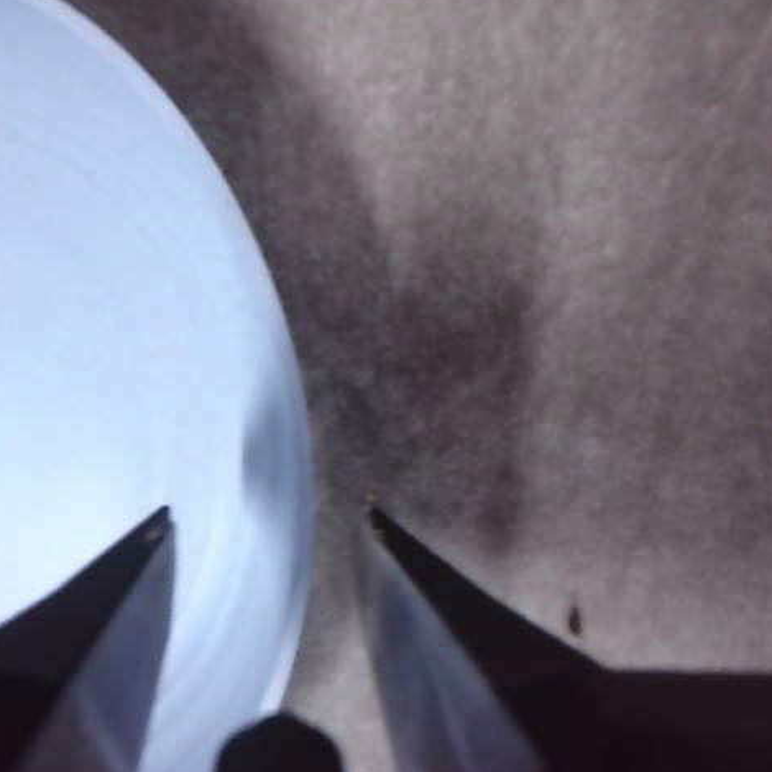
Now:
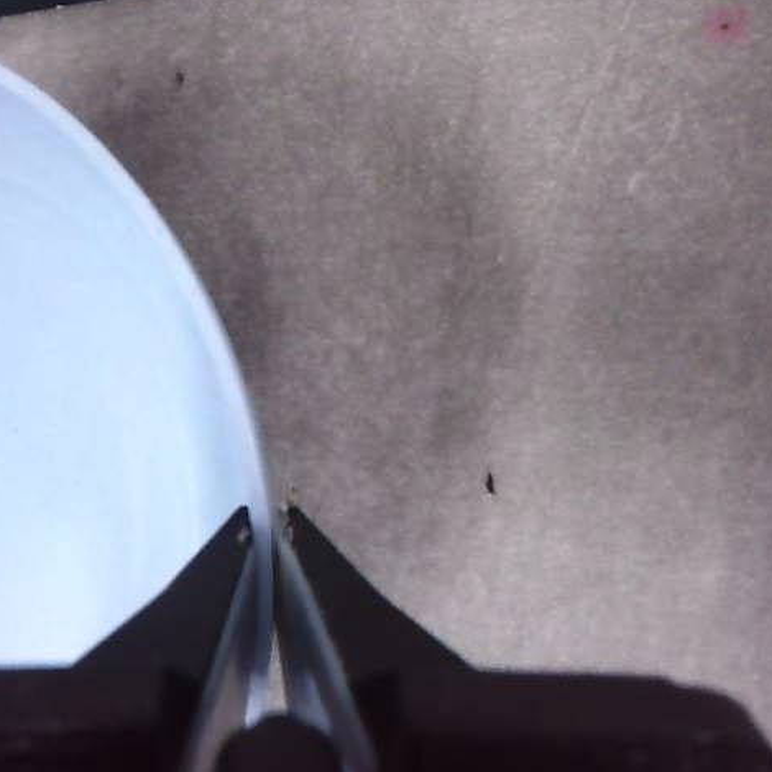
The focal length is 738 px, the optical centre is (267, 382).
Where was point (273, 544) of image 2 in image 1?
on the gripper
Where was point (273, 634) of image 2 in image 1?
on the gripper
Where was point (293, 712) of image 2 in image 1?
on the gripper
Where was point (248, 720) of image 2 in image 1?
moved
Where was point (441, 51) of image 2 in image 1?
out of view
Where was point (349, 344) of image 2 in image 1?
[348, 380]
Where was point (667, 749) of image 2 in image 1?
on the gripper
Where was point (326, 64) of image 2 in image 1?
out of view
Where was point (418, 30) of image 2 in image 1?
out of view
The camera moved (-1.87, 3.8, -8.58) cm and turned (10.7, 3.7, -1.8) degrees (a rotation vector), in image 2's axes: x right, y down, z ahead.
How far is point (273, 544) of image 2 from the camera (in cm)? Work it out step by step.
Same point in image 1: it moves with the camera, so can't triangulate
Estimated depth ≈ 12.0 cm
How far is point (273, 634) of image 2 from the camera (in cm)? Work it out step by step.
Same point in image 1: it moves with the camera, so can't triangulate
Estimated depth ≈ 12.2 cm
